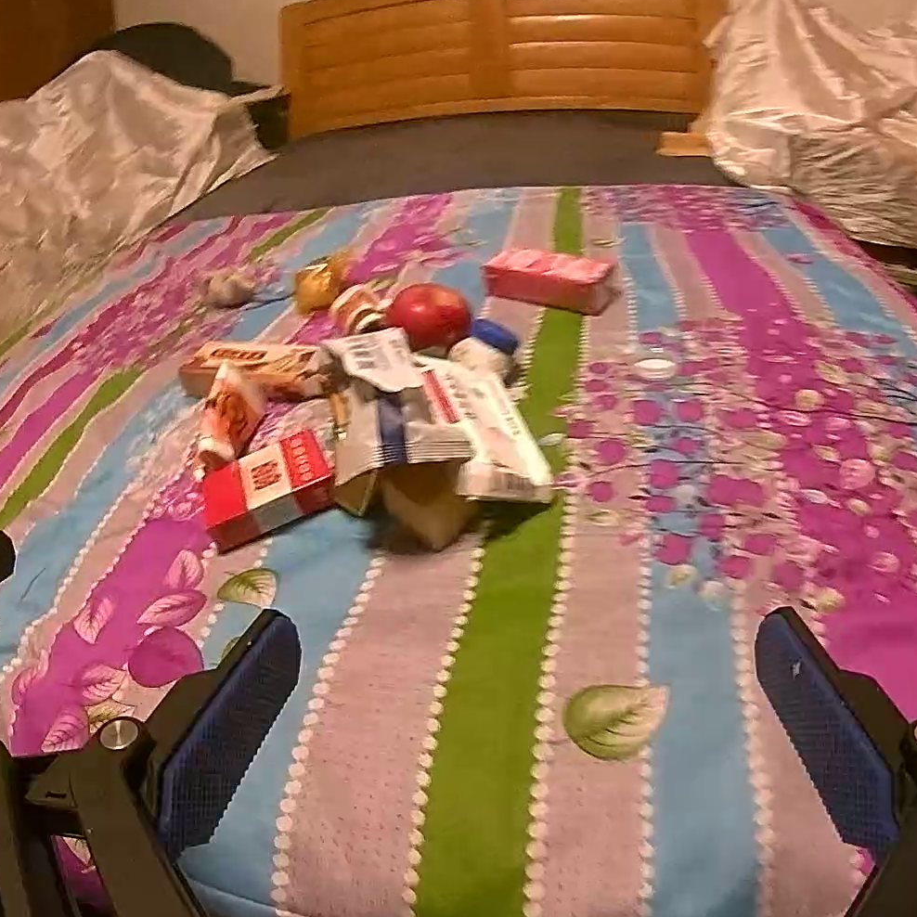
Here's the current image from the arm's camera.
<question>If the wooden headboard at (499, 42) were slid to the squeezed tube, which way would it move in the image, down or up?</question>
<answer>down</answer>
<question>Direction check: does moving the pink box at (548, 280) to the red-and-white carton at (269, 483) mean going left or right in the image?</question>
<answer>left</answer>
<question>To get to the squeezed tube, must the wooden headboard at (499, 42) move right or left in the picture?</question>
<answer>left</answer>
